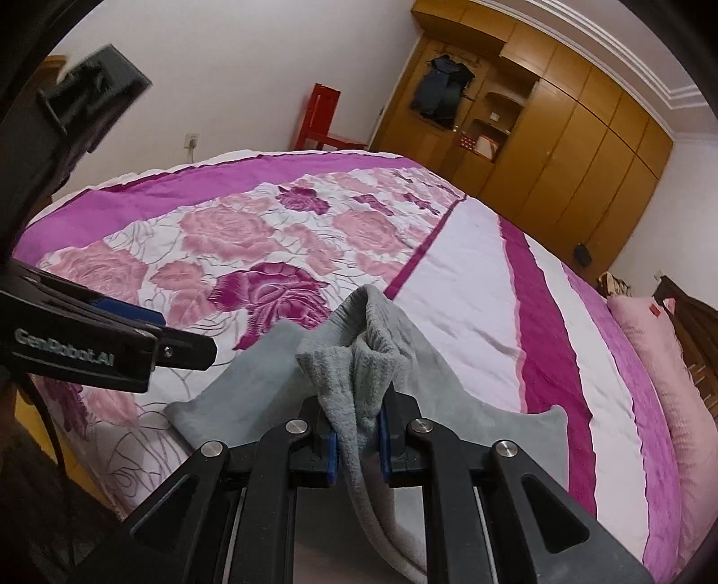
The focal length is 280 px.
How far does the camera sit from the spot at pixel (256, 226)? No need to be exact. 331 mm
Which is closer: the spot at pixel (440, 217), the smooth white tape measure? No smooth white tape measure visible
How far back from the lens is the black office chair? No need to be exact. Not in this picture
